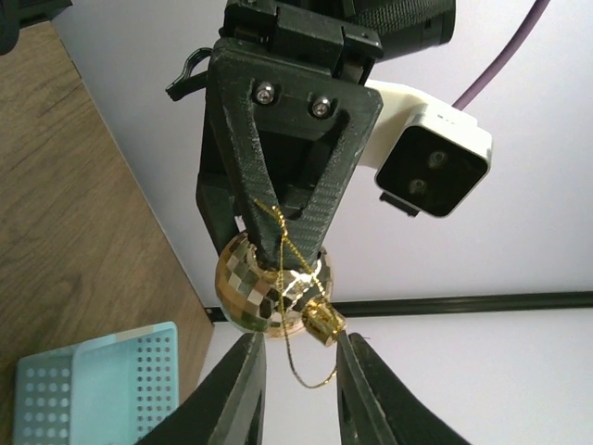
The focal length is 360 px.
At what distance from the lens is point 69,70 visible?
1.662ft

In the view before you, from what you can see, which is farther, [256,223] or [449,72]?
[449,72]

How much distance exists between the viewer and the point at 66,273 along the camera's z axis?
474 millimetres

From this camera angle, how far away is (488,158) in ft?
0.52

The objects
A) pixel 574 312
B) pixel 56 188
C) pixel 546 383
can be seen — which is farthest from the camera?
pixel 574 312

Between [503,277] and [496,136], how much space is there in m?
0.36

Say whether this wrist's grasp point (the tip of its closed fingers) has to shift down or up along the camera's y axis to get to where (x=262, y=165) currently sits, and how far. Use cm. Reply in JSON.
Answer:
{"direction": "up", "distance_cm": 5.3}

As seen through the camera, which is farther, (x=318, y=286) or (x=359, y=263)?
(x=359, y=263)

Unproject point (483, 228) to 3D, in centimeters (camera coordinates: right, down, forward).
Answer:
(37.8, 1.2, 72.1)

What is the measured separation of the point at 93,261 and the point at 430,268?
0.66m

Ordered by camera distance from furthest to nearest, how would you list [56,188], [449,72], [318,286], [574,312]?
[574,312]
[449,72]
[56,188]
[318,286]

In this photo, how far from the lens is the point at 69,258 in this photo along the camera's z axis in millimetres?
481

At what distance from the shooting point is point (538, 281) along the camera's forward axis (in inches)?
31.54

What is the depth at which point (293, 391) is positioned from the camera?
2.554 ft

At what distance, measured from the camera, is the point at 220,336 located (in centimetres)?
92.3

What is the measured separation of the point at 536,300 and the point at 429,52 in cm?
62.9

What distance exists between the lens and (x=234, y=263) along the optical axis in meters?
0.11

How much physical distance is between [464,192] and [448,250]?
653 millimetres

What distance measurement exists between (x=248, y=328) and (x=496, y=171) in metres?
0.65

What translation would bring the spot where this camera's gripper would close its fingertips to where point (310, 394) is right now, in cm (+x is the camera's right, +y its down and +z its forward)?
(3.3, 33.3, 67.3)

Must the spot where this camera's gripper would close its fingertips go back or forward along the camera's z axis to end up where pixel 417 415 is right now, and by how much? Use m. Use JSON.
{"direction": "back", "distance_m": 0.040}

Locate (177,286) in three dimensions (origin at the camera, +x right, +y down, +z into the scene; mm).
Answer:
(-244, 134, 752)

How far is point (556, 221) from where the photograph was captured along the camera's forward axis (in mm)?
692

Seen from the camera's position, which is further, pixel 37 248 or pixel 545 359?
pixel 545 359

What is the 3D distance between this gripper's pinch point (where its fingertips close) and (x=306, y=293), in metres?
0.02

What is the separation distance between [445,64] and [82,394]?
2.261 feet

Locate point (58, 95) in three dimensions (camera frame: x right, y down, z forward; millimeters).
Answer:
(-320, -173, 485)
